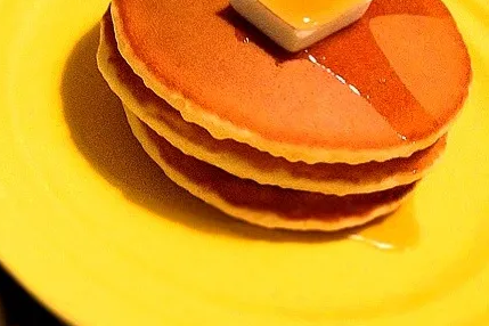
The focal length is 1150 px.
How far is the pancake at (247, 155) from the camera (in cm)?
34.5
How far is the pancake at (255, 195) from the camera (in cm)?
35.2
